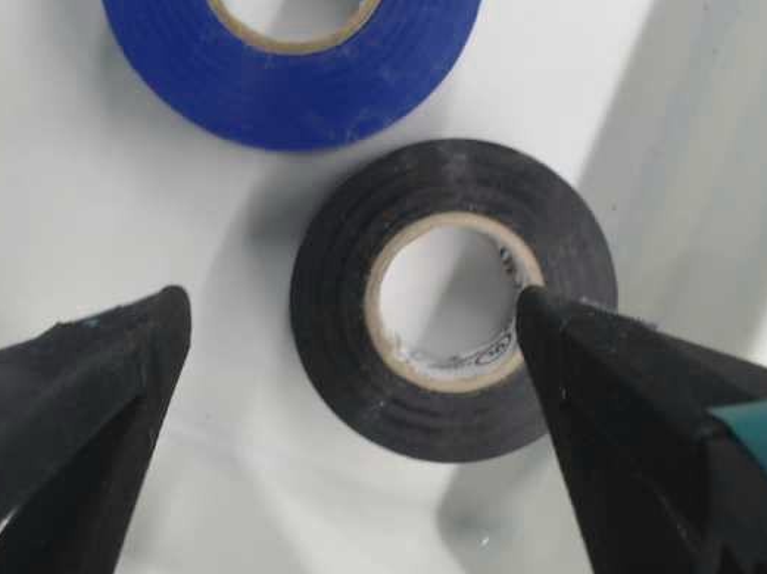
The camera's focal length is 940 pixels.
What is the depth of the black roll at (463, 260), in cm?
18.7
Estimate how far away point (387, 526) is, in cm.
20.7
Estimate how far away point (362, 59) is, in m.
0.182
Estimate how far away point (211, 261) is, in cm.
20.4
